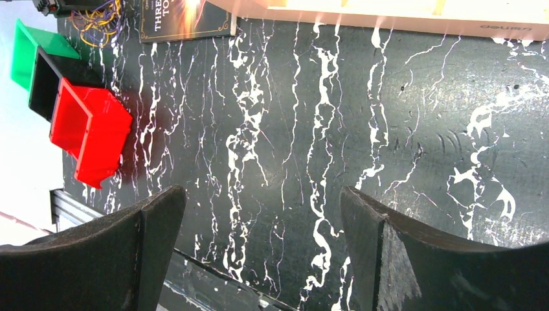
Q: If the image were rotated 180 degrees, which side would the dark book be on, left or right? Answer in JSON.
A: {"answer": "right"}
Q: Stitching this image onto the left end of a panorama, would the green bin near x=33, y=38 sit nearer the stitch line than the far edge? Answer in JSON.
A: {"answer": "no"}
